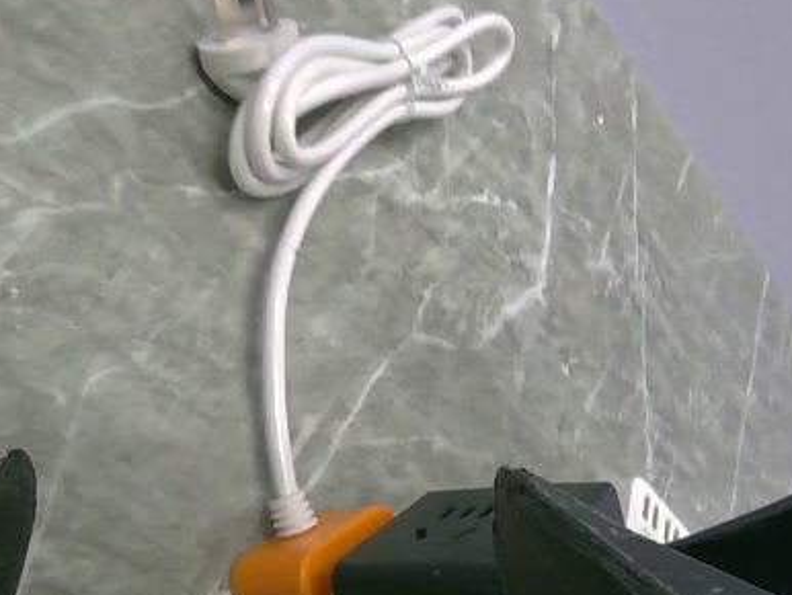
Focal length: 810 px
Prompt: Versus the orange power strip at [284, 575], is the white power strip at [653, 518] further right or further left in the image?
Response: right

Prompt: Is 2.9in of forward travel too little to carry the fingertips to the point where they line up with the white power strip at [653, 518]?
Response: yes

Prompt: Would a robot that picked up the white power strip at [653, 518] and carried it to the orange power strip at [284, 575] need to move it farther from the camera or closer to the camera?
Response: closer

